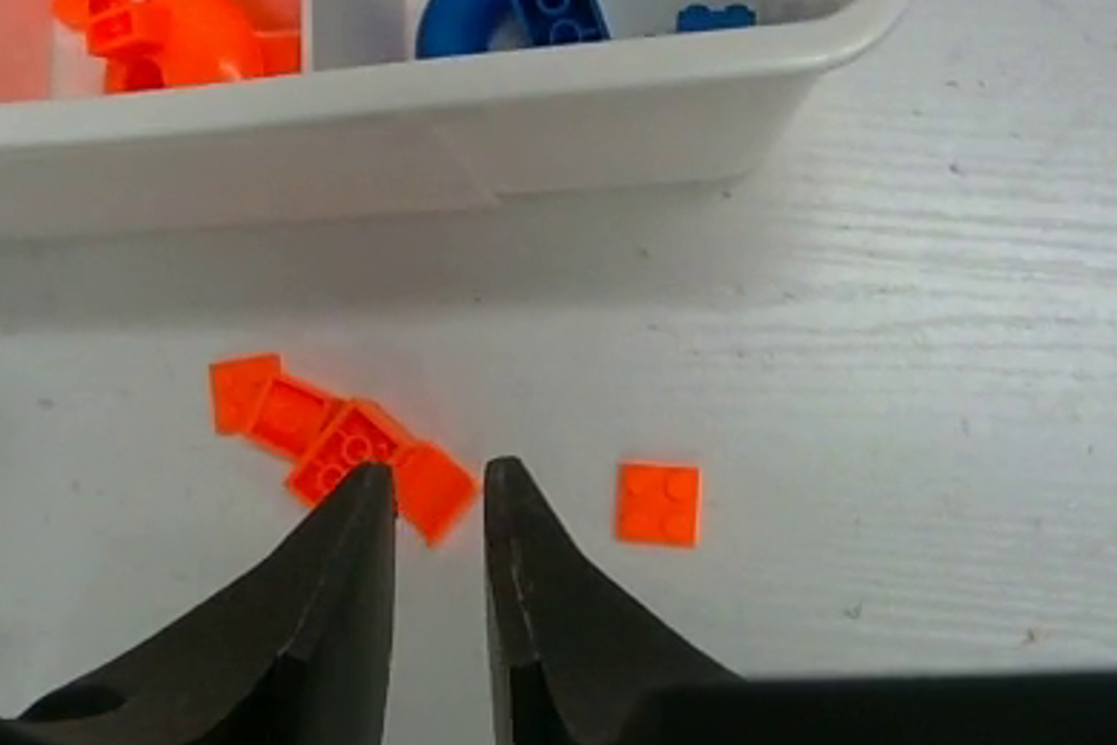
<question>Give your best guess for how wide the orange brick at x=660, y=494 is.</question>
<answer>Just about 1.6 cm.</answer>
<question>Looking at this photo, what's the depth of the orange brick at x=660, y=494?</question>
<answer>Estimated at 23.1 cm.</answer>
